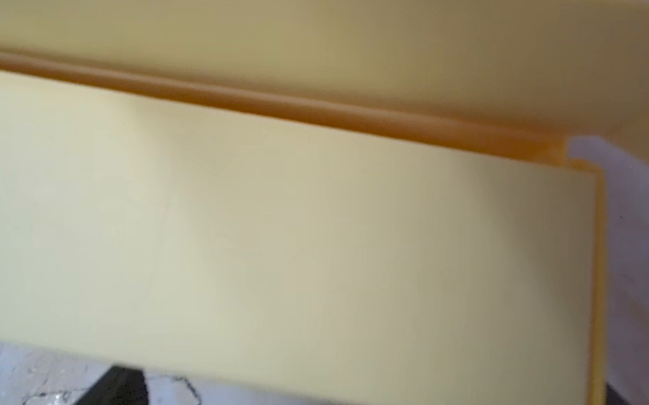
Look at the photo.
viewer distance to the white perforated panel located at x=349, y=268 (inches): White perforated panel not visible
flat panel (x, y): x=165, y=234
